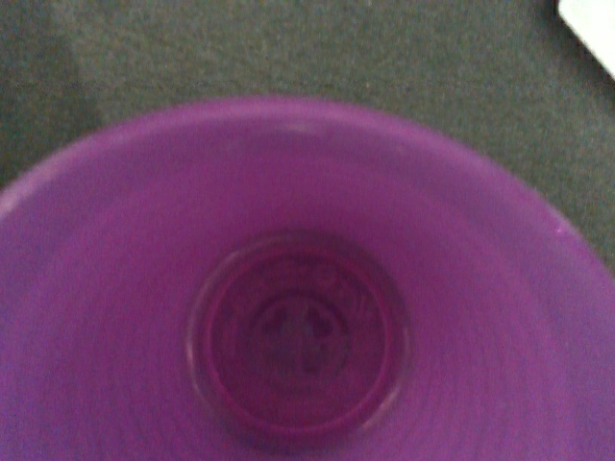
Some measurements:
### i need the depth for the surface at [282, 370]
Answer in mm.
137 mm

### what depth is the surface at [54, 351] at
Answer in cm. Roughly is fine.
8 cm

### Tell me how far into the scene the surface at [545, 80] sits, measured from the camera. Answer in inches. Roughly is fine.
5 in

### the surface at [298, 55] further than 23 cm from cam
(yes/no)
no

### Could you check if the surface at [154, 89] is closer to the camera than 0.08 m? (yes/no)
no

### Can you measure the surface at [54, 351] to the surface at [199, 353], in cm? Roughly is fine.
6 cm

